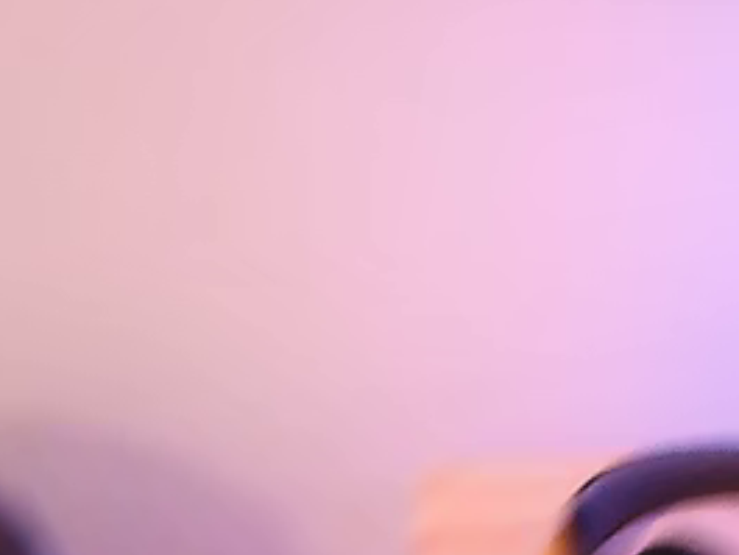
camera depth of the point at column 481, row 23: 26.4 in
the point at column 104, row 461 z-depth: 29.1 in
depth at the point at column 536, row 495: 24.7 in
spatial distance the point at column 104, row 461 to the point at column 536, row 495: 10.0 in
the point at column 98, row 213 camera distance: 27.0 in
camera range to the point at column 347, row 288: 28.2 in
the point at column 193, row 525 z-depth: 29.8 in
